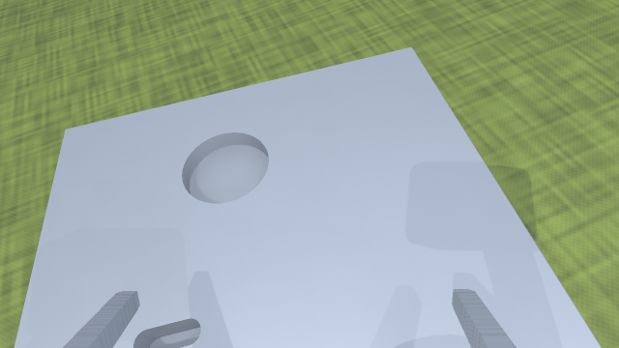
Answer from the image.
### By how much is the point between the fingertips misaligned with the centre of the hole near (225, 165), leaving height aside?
0.08 m

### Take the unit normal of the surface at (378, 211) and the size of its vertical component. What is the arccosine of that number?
0°

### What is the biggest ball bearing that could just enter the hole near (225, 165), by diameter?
0.04 m

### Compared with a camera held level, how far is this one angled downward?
53°

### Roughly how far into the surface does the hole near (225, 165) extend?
0.01 m

